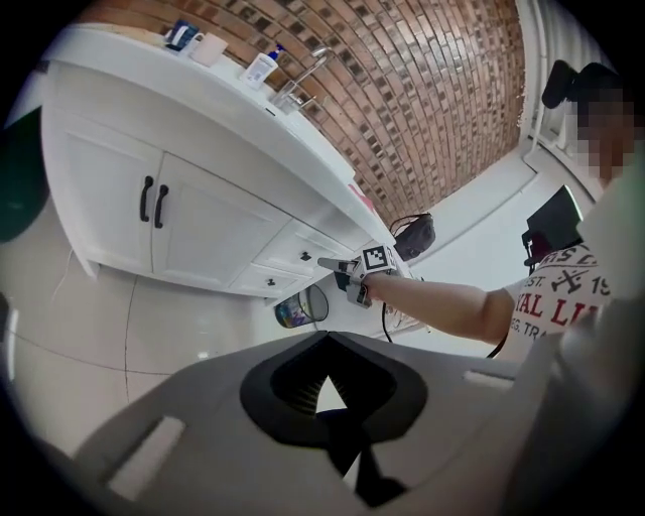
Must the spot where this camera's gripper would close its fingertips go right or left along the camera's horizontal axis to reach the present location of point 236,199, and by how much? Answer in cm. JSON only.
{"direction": "left", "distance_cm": 20.3}

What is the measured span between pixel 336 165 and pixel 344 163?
0.067 meters

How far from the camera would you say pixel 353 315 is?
0.976 m

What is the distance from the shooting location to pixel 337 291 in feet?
3.578

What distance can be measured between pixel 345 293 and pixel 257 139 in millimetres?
996

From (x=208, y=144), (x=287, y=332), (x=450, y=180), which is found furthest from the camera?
(x=450, y=180)

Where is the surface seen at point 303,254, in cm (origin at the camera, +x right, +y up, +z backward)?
(-7.3, 0.9, -55.0)

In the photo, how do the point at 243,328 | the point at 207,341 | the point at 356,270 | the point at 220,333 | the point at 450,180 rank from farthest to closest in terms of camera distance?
the point at 450,180
the point at 243,328
the point at 220,333
the point at 207,341
the point at 356,270

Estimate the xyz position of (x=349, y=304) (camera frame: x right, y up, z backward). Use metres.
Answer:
(0.175, -0.329, -1.008)

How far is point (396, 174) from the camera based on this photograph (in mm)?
950

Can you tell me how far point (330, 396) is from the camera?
2.640ft

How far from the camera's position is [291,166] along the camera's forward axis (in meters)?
0.243

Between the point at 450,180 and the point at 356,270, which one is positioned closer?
the point at 356,270

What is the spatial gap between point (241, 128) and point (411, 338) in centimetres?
165.0

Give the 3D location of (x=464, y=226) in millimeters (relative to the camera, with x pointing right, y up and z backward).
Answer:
(1321, 291, -1117)

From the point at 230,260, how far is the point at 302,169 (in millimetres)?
389

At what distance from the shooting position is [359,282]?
38.4cm

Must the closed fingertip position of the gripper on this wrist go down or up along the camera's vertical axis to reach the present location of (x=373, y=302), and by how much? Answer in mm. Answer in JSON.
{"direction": "down", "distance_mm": 238}

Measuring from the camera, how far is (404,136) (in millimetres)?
709

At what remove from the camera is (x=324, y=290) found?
1.170 meters

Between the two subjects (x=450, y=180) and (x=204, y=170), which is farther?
(x=450, y=180)

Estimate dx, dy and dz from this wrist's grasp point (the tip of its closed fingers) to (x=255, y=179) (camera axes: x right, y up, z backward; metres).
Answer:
(-0.148, 0.212, -0.167)

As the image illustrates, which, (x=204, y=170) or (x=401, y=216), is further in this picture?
(x=401, y=216)

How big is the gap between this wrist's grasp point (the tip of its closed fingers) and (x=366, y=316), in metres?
0.920

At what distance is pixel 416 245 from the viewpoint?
0.980 m

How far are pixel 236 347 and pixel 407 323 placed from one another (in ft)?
3.262

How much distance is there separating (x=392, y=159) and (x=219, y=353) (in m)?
1.483
